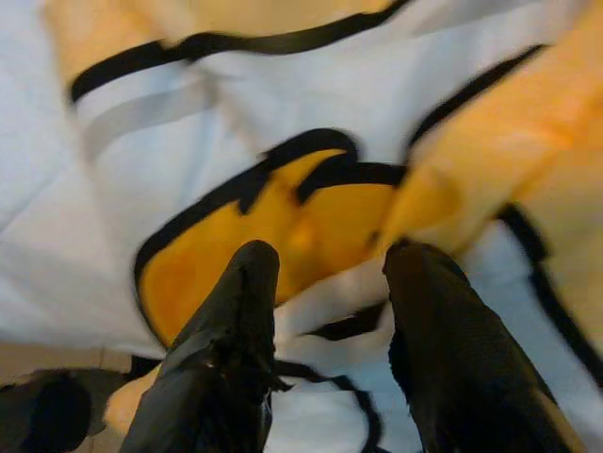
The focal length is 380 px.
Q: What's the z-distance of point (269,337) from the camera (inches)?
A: 3.0 inches.
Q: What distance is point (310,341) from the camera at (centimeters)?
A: 12.1 centimeters.
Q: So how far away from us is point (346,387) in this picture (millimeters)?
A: 129 millimeters.
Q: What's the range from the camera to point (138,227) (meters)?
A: 0.130 meters.
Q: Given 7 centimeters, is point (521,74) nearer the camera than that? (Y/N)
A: N.
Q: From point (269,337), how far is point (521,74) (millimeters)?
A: 91 millimeters.
